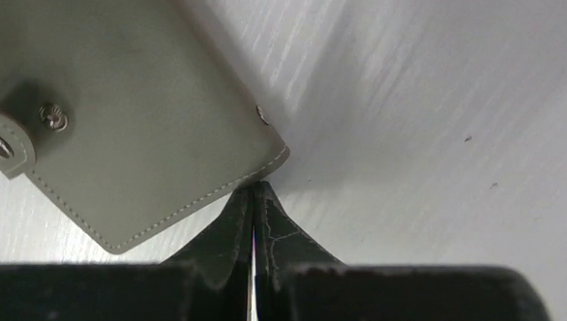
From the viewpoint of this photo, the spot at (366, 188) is 15.0 cm away.
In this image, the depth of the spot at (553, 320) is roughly 17.5 cm.
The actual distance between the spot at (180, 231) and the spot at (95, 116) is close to 5.6 cm.
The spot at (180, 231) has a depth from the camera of 16.3 cm.
